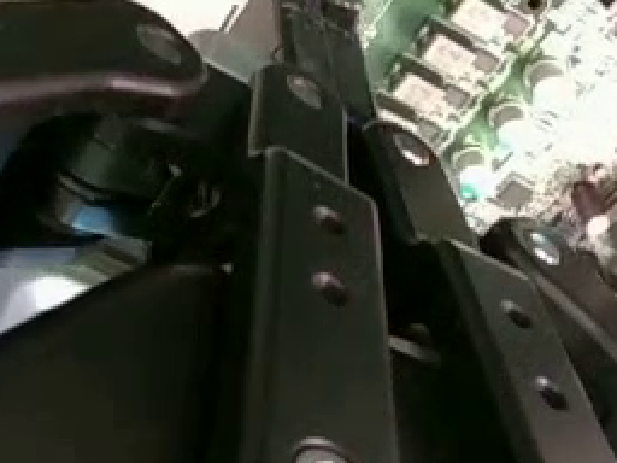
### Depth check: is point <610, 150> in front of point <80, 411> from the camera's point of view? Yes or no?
no

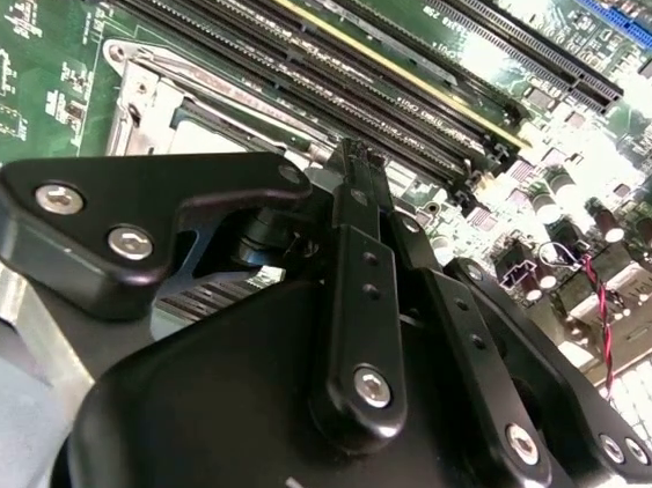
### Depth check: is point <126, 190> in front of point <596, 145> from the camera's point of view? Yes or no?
yes

